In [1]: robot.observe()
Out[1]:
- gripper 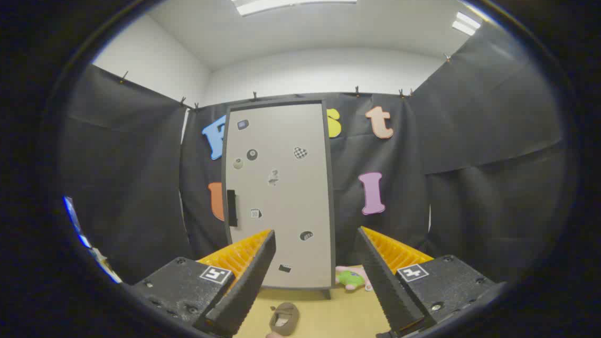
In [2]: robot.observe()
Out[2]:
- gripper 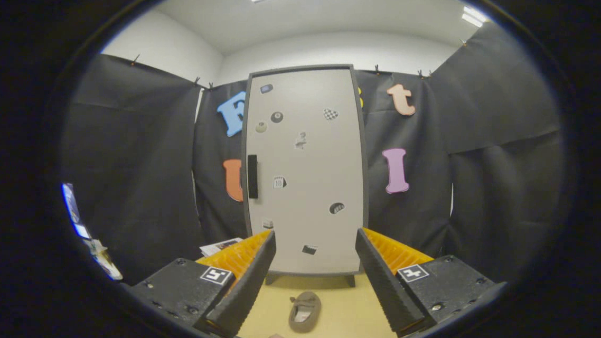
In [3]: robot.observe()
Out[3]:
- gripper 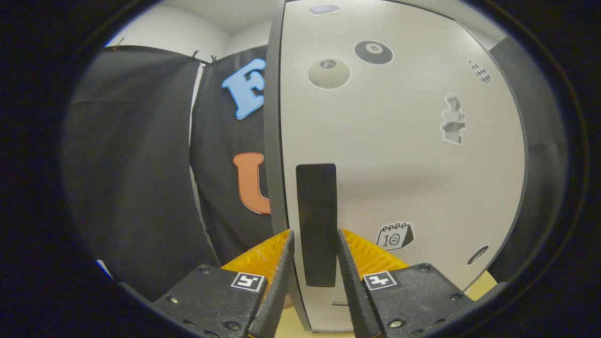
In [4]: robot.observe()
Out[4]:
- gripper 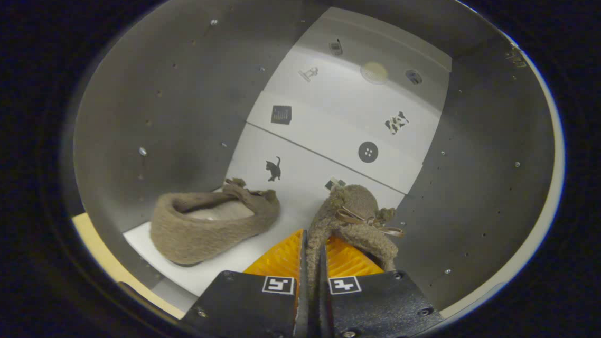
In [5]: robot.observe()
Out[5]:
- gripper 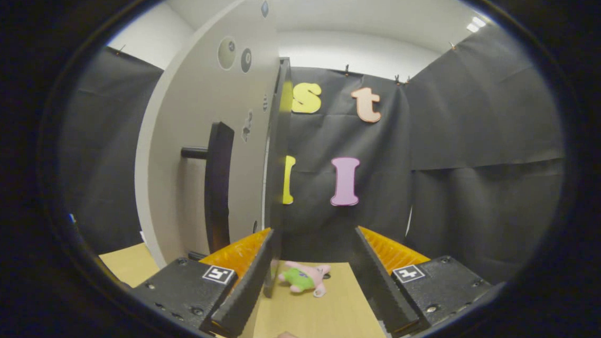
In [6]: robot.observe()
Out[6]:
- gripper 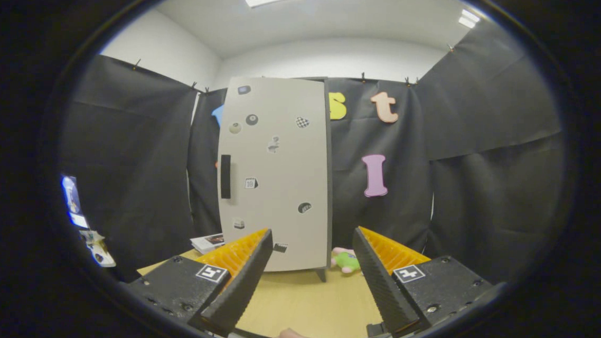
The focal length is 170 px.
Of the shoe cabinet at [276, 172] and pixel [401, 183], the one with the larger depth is pixel [401, 183].
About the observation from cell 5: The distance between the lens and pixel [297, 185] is 1.02 meters.
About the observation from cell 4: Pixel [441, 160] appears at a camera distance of 0.22 meters.
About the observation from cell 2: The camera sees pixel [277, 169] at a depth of 0.53 meters.
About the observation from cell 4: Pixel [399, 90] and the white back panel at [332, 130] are 0.17 meters apart.
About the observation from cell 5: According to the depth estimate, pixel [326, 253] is 0.96 meters from the camera.
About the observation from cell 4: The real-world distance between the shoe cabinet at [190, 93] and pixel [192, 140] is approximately 0.07 meters.
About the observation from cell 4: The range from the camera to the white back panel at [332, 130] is 0.29 meters.
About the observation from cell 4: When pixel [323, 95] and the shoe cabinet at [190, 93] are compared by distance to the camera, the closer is the shoe cabinet at [190, 93].
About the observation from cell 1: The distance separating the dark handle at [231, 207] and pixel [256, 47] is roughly 2.47 meters.
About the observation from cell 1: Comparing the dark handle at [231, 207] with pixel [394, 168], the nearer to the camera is the dark handle at [231, 207].
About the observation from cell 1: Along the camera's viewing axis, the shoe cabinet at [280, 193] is 0.57 meters out.
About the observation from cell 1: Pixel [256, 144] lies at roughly 0.60 meters from the camera.
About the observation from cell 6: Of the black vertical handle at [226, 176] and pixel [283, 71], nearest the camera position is the black vertical handle at [226, 176].
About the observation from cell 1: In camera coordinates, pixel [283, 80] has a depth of 1.82 meters.
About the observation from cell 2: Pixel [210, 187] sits 1.07 meters from the camera.
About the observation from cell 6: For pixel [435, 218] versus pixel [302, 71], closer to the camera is pixel [435, 218].
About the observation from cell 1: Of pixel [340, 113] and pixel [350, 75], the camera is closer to pixel [340, 113].
